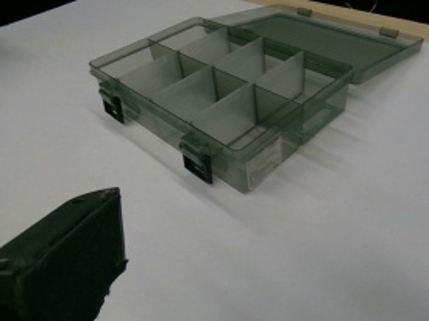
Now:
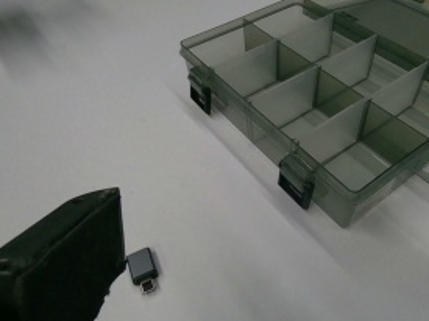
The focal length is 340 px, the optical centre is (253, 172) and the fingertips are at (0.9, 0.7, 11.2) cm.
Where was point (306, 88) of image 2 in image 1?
[205, 86]
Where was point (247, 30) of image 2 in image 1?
[153, 49]
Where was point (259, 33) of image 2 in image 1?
[163, 49]
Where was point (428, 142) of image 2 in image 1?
[300, 108]
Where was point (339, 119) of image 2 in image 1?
[228, 101]
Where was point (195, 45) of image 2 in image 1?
[106, 65]
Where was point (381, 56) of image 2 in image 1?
[272, 56]
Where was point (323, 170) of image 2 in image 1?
[214, 141]
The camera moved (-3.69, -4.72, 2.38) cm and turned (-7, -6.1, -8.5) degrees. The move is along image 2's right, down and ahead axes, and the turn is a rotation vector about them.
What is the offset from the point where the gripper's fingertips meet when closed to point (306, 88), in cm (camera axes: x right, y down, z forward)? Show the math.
Match in image 1: (205, 86)
Lens distortion: small
With the camera's turn undone = (205, 86) rotated by (7, 6.1, 8.5) degrees = (257, 37)
Parallax in y = 37 - 88 = -51 px
Pixels from centre = 37 - 172 = -135 px
Depth = (focal length * move down - pixels from centre * move ahead) / parallax = (340 * (-4.72) - (-135) * 2.38) / (-51) = (-1604.8 - (-321.3)) / (-51) = -1283.5 / (-51) = 25.2 cm
Right of the camera = (x - centre x) * depth / focal length = (306 - 253) * 25.2 / 340 = 3.9 cm
Down from the camera = (y - centre y) * depth / focal length = (88 - 172) * 25.2 / 340 = -6.2 cm
Offset = (right, down, depth) - fingertips = (3.9, -6.2, 25.2) - (0.9, 0.7, 11.2) = (3.0, -6.9, 14.0) cm
Between the fingers? no
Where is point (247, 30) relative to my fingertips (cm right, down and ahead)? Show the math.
Match in image 1: (153, 49)
Lens distortion: small
With the camera's turn undone = (153, 49) rotated by (7, 6.1, 8.5) degrees = (210, -8)
Parallax in y = -8 - 30 = -38 px
Pixels from centre = -8 - 172 = -180 px
Depth = (focal length * move down - pixels from centre * move ahead) / parallax = (340 * (-4.72) - (-180) * 2.38) / (-38) = (-1604.8 - (-428.4)) / (-38) = -1176.4 / (-38) = 31.0 cm
Right of the camera = (x - centre x) * depth / focal length = (247 - 253) * 31.0 / 340 = -0.5 cm
Down from the camera = (y - centre y) * depth / focal length = (30 - 172) * 31.0 / 340 = -12.9 cm
Offset = (right, down, depth) - fingertips = (-0.5, -12.9, 31.0) - (0.9, 0.7, 11.2) = (-1.4, -13.6, 19.8) cm
Between the fingers? no
